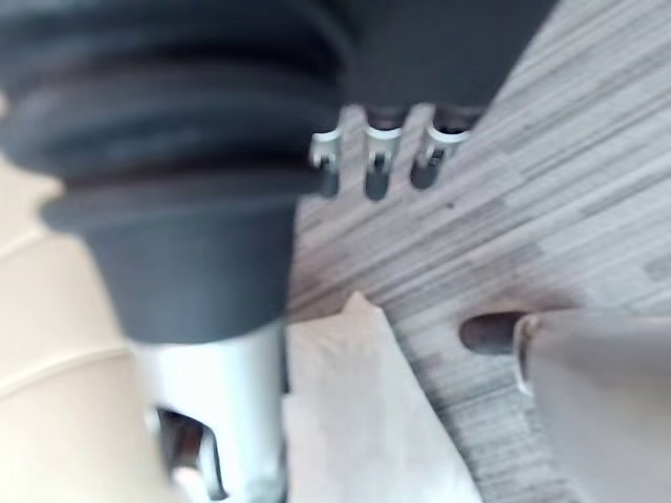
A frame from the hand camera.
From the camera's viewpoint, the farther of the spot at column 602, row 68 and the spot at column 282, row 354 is the spot at column 602, row 68.
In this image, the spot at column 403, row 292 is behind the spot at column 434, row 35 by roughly 49.6 cm.
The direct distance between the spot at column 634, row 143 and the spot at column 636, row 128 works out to 2.4 cm.
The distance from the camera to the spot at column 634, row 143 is 46.3 cm.
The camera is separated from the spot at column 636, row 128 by 46.4 cm.
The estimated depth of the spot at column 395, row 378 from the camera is 50.4 cm.
